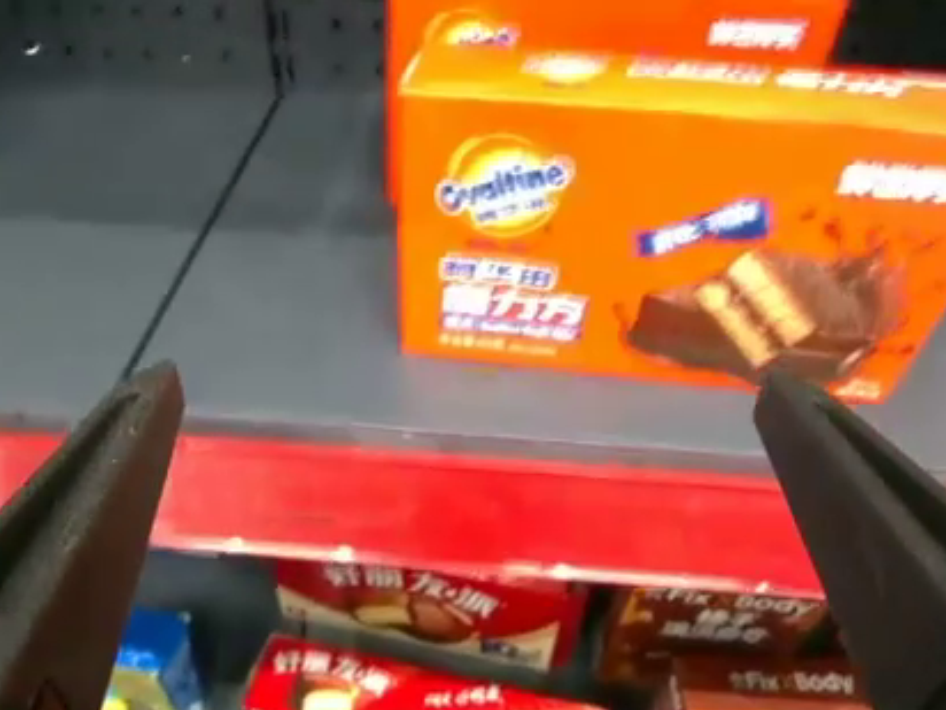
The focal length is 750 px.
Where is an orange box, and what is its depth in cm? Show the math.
Location: (696, 221)
Endpoints: (708, 382), (727, 66)
Span in pixels = √((727 − 708)² + (382 − 66)²) = 317 px
Physical span ≈ 10.7 cm
Distance from the camera = focal length × physical span ÷ span in pixels = 750 × 10.7 ÷ 317 = 25.3 cm
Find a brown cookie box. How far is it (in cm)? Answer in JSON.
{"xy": [667, 621], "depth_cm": 56.1}
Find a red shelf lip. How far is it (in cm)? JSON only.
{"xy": [467, 513], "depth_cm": 25.8}
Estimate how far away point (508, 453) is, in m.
0.26
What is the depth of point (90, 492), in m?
0.09
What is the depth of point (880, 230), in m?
0.23
